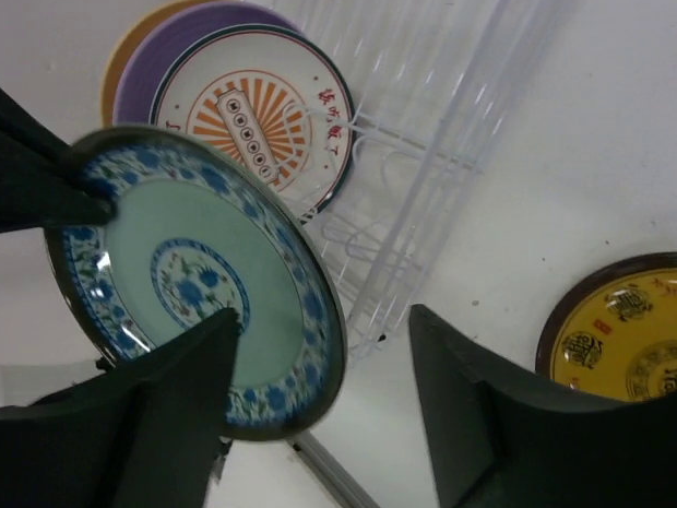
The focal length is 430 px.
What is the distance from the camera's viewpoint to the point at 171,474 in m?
0.089

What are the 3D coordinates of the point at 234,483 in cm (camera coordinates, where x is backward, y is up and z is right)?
(-52.1, -28.1, -12.8)

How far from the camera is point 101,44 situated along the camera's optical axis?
61.3 cm

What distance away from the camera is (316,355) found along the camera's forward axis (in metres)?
0.174

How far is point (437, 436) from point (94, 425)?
7.9cm

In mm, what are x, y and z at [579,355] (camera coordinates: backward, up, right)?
(-273, -65, 154)

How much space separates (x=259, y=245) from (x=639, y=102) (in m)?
0.259

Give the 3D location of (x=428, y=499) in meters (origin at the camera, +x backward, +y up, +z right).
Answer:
(-0.351, -0.203, 0.074)

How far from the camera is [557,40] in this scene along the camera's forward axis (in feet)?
1.003

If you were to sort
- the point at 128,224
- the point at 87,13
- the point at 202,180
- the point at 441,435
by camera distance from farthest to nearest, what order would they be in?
the point at 87,13 > the point at 128,224 > the point at 202,180 > the point at 441,435

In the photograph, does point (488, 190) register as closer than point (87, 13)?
Yes

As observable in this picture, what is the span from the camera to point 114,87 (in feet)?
1.100

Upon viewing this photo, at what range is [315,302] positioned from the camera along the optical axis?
16.6 centimetres

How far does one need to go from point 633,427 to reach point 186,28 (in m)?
0.350

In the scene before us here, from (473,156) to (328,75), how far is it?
141 millimetres

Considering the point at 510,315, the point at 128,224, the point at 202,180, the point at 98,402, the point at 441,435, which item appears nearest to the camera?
the point at 98,402

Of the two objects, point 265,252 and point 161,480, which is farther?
point 265,252

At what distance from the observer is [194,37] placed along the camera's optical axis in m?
0.314

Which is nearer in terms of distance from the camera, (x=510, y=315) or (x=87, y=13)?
(x=510, y=315)

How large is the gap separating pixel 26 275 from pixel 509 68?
72.6 cm

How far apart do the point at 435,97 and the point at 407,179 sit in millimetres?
72

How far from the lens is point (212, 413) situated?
4.61 inches

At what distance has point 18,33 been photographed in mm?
546
